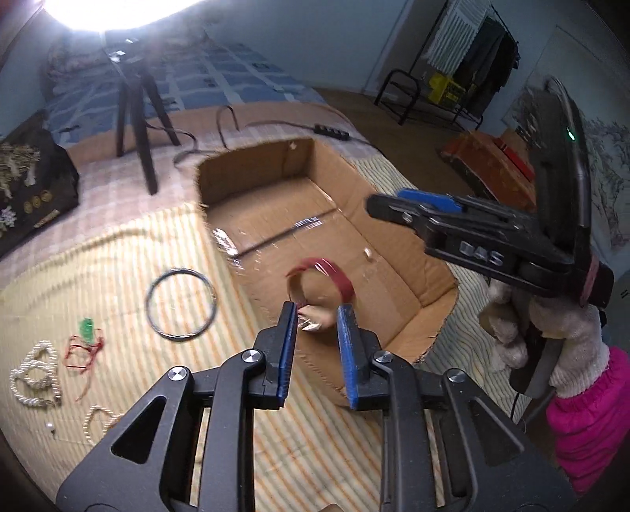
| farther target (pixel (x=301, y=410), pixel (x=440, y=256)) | Pixel (x=301, y=410). |
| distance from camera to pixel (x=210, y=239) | 24.0 centimetres. |
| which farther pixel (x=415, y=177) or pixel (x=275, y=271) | Pixel (x=415, y=177). |
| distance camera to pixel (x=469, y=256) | 9.9 centimetres. |
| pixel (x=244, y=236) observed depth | 24.7 centimetres. |
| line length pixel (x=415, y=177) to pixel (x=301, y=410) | 122.4 centimetres. |
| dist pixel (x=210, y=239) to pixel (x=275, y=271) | 7.9 centimetres. |
